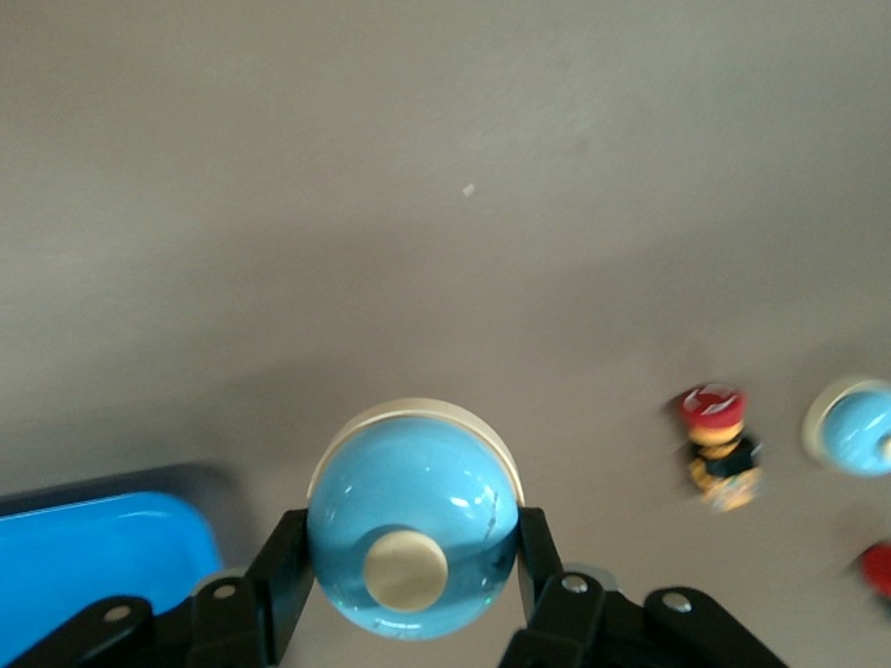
Input: Length of the straight line joining the light-blue dome bell at pixel (411, 517) and the red-capped button at pixel (720, 446)?
Output: ~0.284 m
Input: Estimate depth: the red-capped button.
Output: ~0.345 m
Input: What's the grasp width for the light-blue dome bell?
Output: ~0.055 m
